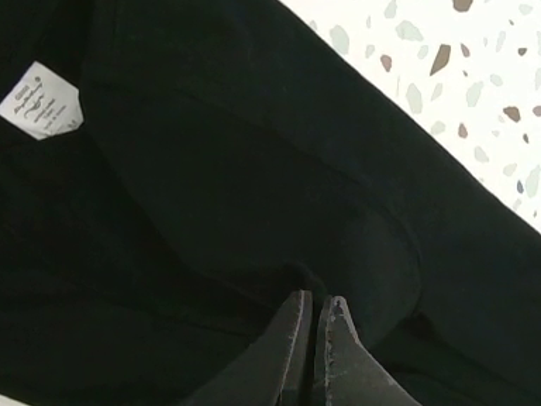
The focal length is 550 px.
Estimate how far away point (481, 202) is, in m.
0.397
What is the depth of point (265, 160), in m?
0.306
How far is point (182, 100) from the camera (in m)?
0.274
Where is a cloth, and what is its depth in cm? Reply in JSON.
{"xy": [92, 265], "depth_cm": 26.8}
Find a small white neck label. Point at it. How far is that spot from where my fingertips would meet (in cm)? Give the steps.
Where the fingertips would meet: at (316, 304), depth ≈ 14.8 cm
Small white neck label: at (42, 109), depth ≈ 25.2 cm
Forward = object depth − fingertip depth = 25.2 − 14.8 = 10.4 cm
Right of the fingertips ≈ -13.3 cm
Down from the fingertips ≈ -7.2 cm
Straight-line distance = √(forward² + right² + down²) = √(10.4² + (-13.3)² + (-7.2)²) = 18.4 cm
